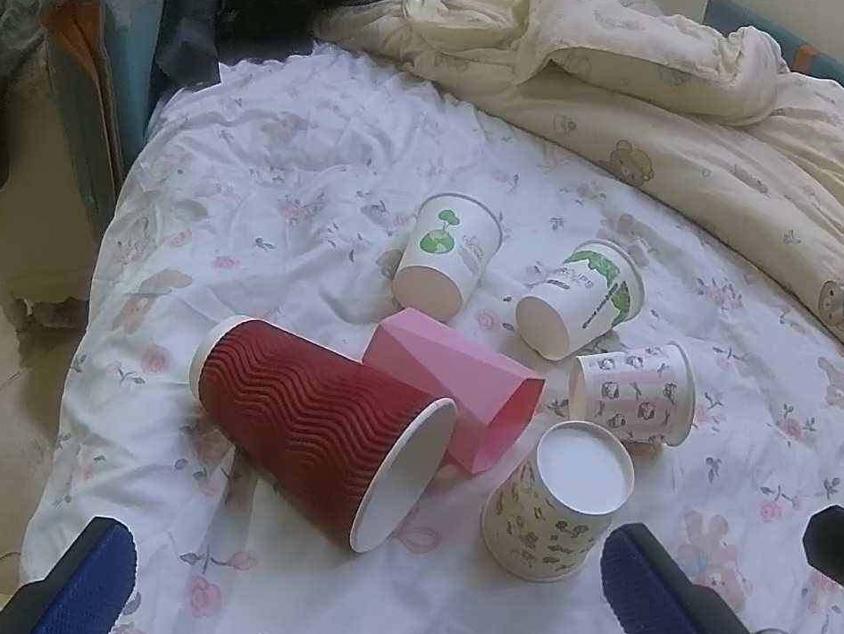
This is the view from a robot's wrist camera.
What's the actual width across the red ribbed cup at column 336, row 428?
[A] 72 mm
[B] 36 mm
A
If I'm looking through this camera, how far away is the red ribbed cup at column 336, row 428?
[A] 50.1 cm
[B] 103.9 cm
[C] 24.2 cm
C
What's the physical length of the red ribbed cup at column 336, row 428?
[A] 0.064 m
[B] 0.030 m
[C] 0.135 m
C
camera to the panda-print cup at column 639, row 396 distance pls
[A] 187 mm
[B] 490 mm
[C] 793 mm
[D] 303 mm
D
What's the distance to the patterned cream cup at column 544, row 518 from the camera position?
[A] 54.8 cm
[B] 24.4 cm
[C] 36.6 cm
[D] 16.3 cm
B
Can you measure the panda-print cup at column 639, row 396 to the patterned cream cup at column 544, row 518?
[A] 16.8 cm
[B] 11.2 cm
B
